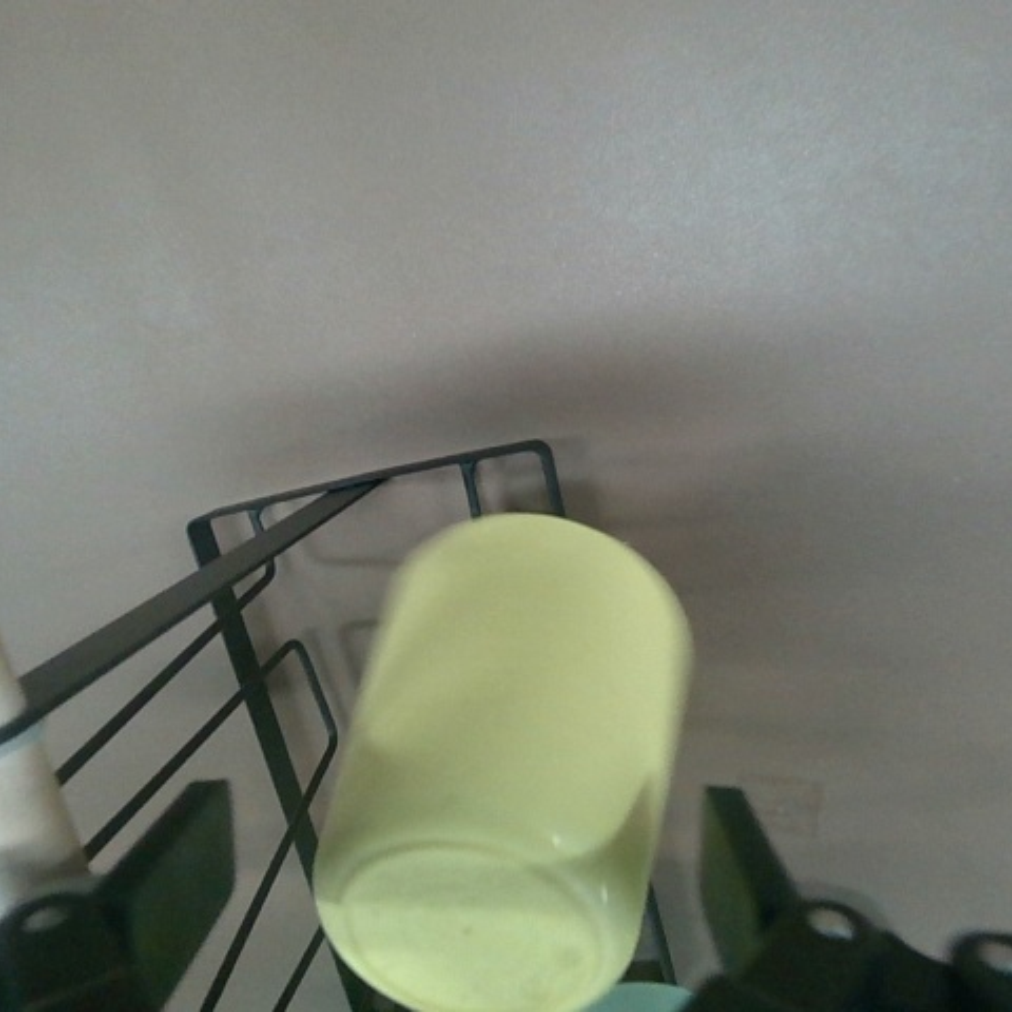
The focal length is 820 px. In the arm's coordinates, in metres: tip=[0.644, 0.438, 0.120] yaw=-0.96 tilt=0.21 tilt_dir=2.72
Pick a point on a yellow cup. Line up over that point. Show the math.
Yellow cup: at (500, 736)
Where the gripper would land: (474, 806)
Offset right in the image ~ 0.007 m
Offset up in the image ~ 0.020 m
Image right, in the arm's axes = (cos(yaw), sin(yaw)) = (cos(-0.96), sin(-0.96)) = (0.574, -0.819)
Image up, in the arm's axes = (-sin(yaw), cos(yaw)) = (0.819, 0.574)
Move = offset right * image right + offset up * image up = 0.007 * (0.574, -0.819) + 0.020 * (0.819, 0.574) = (0.020, 0.006) m
Target = tip + move = (0.644, 0.438) + (0.020, 0.006) = (0.664, 0.444) m
Distance to move = sqrt(0.020**2 + 0.006**2) = 0.021 m
Already lined up (within 0.02 m)? 0.021 >= 0.02, so no
